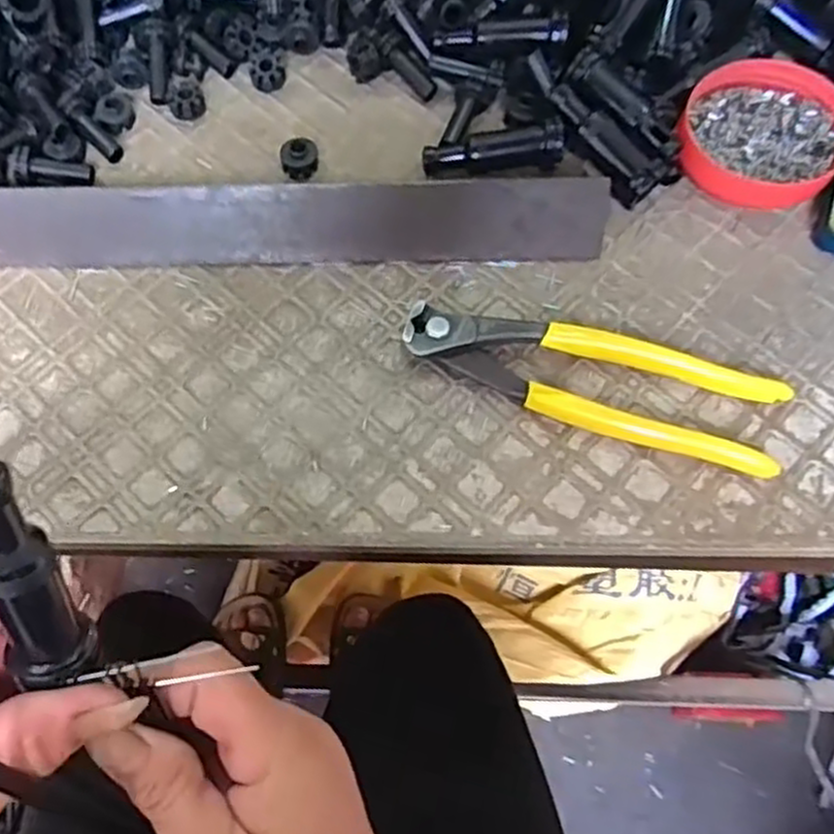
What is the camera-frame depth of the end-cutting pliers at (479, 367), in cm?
33.5
